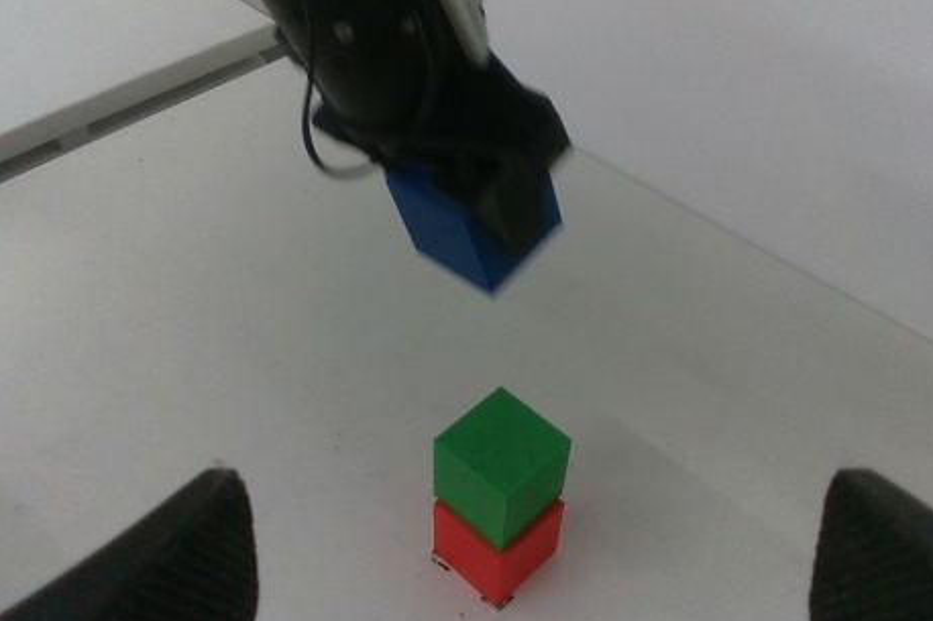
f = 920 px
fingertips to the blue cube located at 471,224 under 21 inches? Yes.
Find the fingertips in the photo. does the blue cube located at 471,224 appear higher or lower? Higher.
